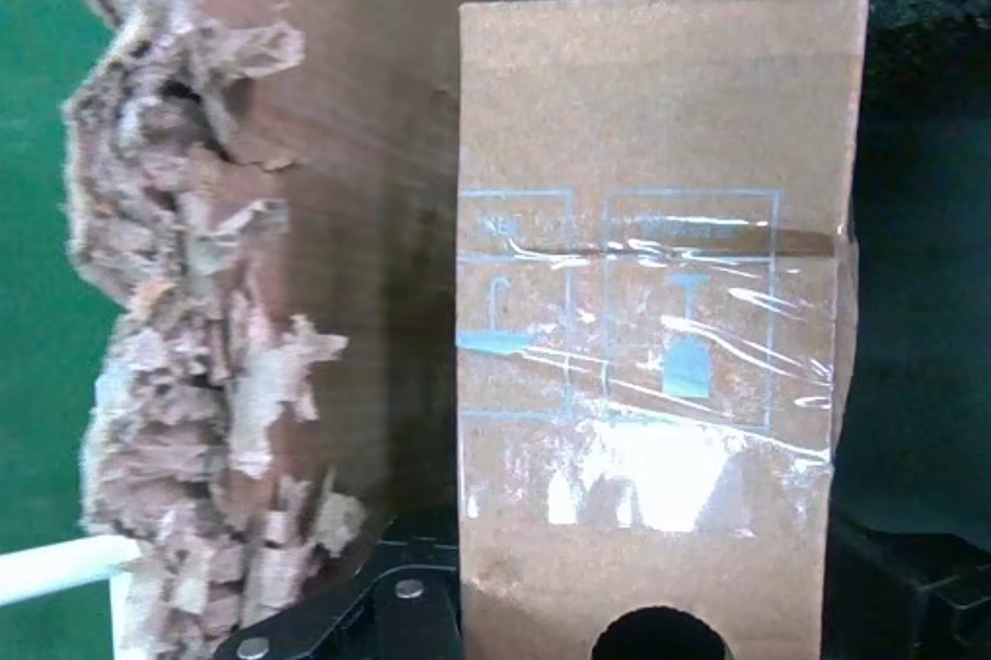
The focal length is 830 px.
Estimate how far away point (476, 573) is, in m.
0.125
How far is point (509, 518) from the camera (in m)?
0.123
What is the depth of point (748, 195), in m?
0.111
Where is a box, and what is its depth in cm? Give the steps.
Location: (653, 374)
Edge pixels: (456, 420), (838, 427)
Span in the image = √((838 − 456)² + (427 − 420)²) = 382 px
Actual span ≈ 5.4 cm
Distance = focal length × actual span / span in the image = 830 × 5.4 / 382 = 11.7 cm
